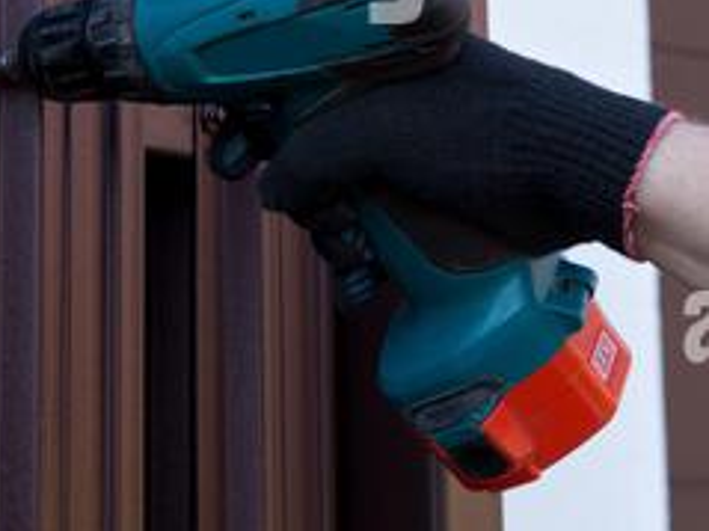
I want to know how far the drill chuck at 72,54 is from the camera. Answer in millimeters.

1297 millimeters

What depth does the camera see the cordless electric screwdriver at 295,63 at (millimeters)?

1287 millimeters

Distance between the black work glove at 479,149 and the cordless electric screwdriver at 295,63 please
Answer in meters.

0.082 meters

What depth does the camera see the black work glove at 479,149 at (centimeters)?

128.7 centimeters

